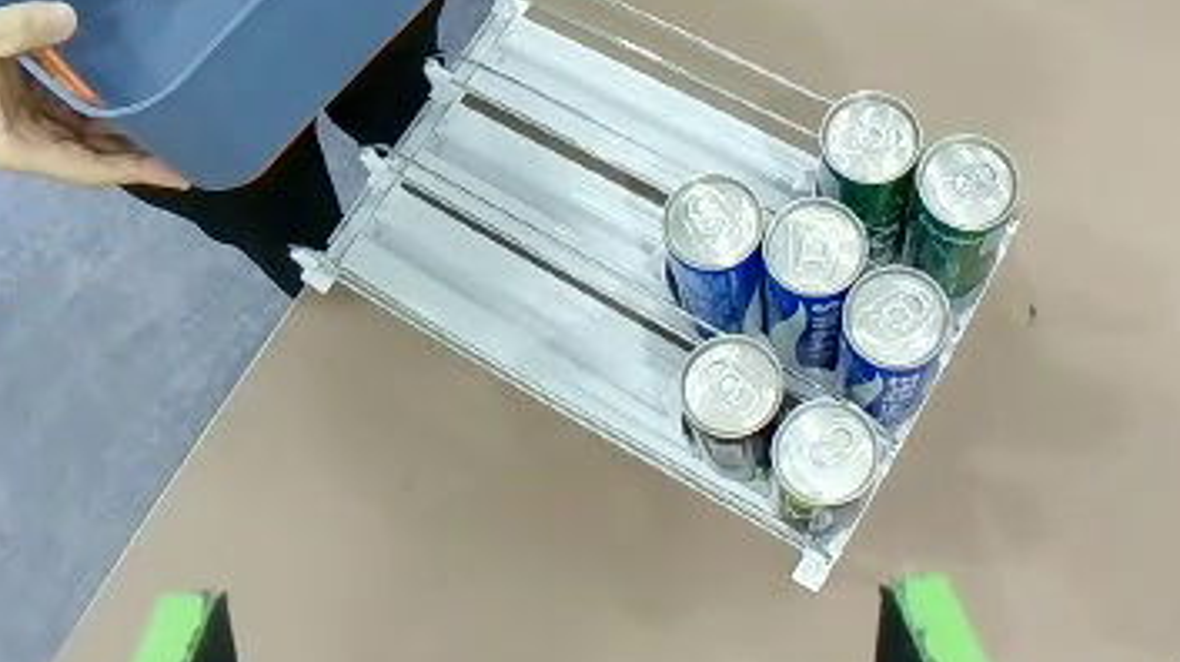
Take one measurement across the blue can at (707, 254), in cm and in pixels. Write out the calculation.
Physical size ≈ 4.6 cm
Edges: (666, 254), (760, 254)
Size in the image = 760 - 666 = 94 px
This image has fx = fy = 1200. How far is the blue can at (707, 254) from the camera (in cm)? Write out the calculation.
Distance = focal length · physical size / size in the image = 1200 · 4.6 / 94 = 58.7 cm
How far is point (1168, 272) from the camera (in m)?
0.68
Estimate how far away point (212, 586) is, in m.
0.71
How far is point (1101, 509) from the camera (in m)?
0.63
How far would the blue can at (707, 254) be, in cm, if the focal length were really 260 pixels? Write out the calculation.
Distance = focal length · physical size / size in the image = 260 · 4.6 / 94 = 12.7 cm
